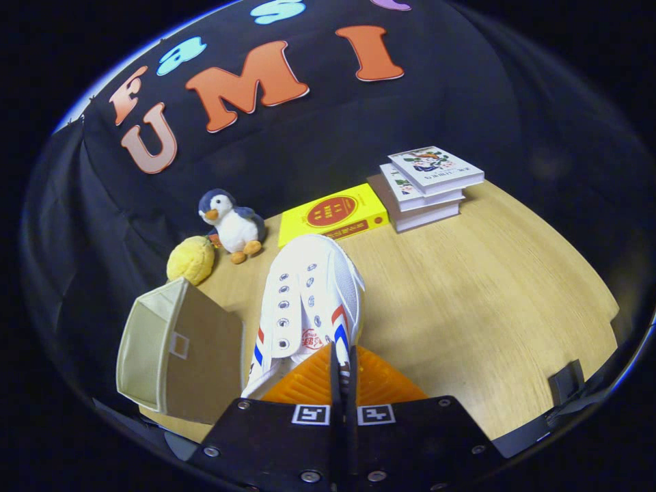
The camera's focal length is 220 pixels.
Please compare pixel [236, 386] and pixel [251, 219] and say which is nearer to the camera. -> For pixel [236, 386] versus pixel [251, 219], closer to the camera is pixel [236, 386].
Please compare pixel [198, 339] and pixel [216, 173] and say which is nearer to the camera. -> For pixel [198, 339] versus pixel [216, 173], closer to the camera is pixel [198, 339].
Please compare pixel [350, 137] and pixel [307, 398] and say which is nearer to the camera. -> For pixel [350, 137] versus pixel [307, 398], closer to the camera is pixel [307, 398].
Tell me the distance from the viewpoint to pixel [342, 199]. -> Measured from the camera, pixel [342, 199] is 57.4 cm away.
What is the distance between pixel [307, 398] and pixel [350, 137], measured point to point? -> The distance from pixel [307, 398] to pixel [350, 137] is 74.6 cm.
